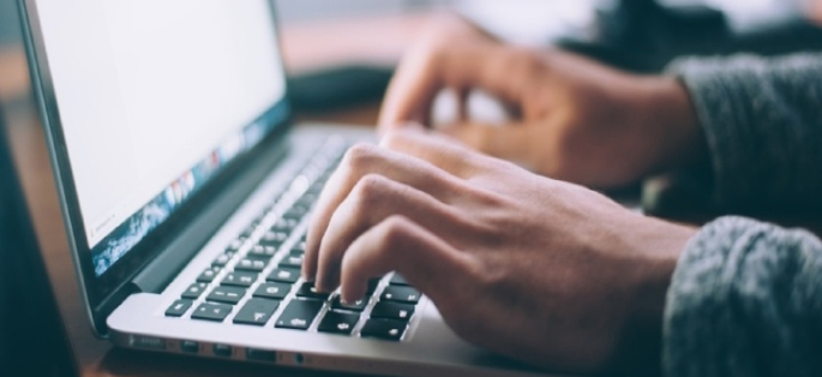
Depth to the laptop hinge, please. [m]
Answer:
0.632 m
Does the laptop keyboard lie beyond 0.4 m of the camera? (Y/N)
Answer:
Y
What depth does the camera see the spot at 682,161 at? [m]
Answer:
0.694 m
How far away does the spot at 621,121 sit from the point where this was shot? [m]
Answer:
0.701 m
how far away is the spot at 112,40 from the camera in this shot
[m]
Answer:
0.572 m
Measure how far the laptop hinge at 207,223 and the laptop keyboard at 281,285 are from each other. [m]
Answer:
0.085 m
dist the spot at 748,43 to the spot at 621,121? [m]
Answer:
0.199 m
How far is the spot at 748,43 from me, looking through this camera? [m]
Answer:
0.849 m
